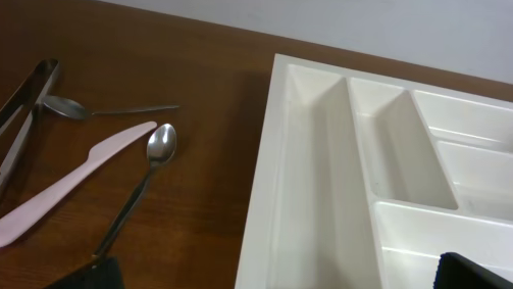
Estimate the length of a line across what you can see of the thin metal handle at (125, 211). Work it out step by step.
Physical span ~ 8.7 cm
Edges: (96, 257), (152, 171)
Apparent span = sqrt((152 - 96)**2 + (257 - 171)**2) = 103 px
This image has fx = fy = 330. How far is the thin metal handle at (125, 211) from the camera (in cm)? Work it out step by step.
Depth = focal length * physical span / apparent span = 330 * 8.7 / 103 = 27.9 cm
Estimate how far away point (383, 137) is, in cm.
41.0
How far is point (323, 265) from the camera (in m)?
0.264
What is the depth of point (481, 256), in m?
0.286
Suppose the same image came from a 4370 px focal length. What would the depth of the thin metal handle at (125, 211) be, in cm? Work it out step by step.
Depth = focal length * physical span / apparent span = 4370 * 8.7 / 103 = 369.1 cm
